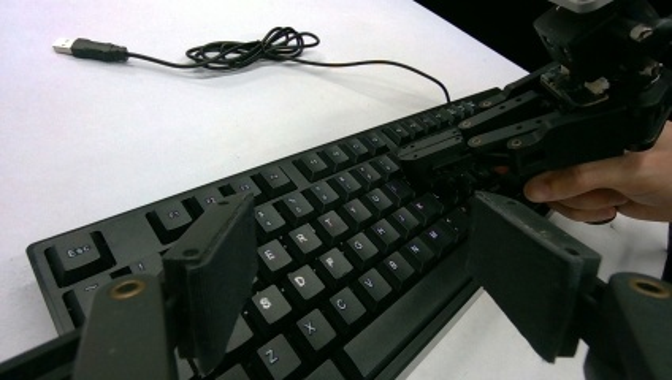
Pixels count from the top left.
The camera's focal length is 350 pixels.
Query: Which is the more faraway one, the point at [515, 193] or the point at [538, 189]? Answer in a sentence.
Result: Checking the point at [515, 193] against the point at [538, 189], the farther from the camera turns out to be the point at [515, 193].
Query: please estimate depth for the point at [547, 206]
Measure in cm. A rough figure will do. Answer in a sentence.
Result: Along the camera's viewing axis, the point at [547, 206] is 27 centimeters out.
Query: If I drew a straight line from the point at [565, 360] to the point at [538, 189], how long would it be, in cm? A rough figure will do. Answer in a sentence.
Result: The distance of the point at [565, 360] from the point at [538, 189] is about 10 centimeters.
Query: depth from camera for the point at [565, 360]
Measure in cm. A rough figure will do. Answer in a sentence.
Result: The point at [565, 360] has a depth from the camera of 19 centimeters.
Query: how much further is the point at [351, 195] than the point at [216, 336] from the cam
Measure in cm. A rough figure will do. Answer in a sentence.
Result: Seen from the camera, the point at [351, 195] lies further off than the point at [216, 336] by about 13 centimeters.
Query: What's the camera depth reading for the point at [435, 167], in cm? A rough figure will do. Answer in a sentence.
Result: From the viewpoint of this photo, the point at [435, 167] is 22 centimeters away.
